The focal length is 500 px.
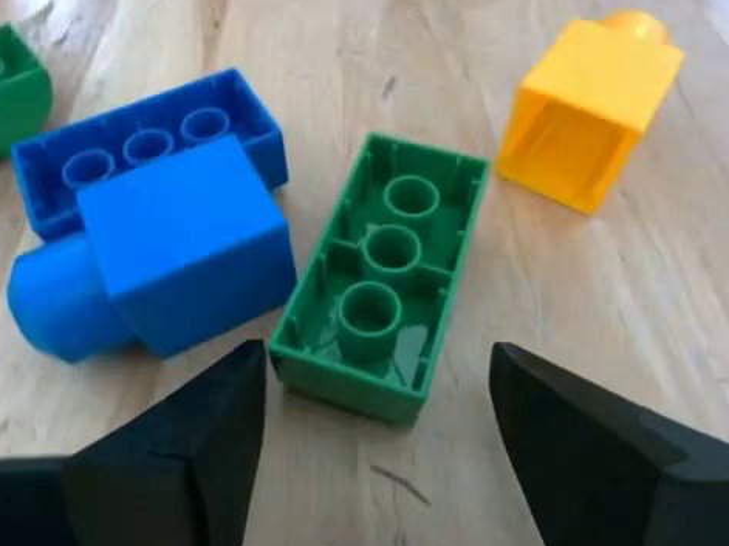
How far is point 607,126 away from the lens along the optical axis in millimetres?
121

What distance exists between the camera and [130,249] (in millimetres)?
96

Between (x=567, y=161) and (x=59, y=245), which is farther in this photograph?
(x=567, y=161)

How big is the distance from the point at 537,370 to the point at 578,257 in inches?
2.22

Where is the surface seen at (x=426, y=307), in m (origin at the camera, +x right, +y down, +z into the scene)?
(0.014, 0.008, 0.112)

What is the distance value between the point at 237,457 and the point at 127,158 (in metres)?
0.083

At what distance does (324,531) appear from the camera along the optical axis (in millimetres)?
98

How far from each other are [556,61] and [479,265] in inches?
2.19

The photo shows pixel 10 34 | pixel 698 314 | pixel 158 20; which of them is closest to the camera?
pixel 698 314

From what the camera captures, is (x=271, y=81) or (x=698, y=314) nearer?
(x=698, y=314)

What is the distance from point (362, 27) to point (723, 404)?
16.6cm

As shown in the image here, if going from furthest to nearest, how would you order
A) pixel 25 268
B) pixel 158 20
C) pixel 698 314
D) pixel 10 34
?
1. pixel 158 20
2. pixel 10 34
3. pixel 698 314
4. pixel 25 268

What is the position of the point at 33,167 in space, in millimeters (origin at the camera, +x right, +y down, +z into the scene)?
(-84, -27, 121)

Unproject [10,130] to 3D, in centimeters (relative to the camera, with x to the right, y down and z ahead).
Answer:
(-10.8, -4.3, 14.4)

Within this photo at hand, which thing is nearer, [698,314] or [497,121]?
[698,314]

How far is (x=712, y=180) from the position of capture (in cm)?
15.2

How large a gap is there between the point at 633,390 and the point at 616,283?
0.029m

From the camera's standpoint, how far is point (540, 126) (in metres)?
0.131

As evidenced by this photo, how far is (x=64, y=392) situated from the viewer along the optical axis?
0.111 m

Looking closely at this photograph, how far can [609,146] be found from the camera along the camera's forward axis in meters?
0.125

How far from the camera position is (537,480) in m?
0.087

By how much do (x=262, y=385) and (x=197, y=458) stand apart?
1.25 inches

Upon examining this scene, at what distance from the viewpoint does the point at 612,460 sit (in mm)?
68
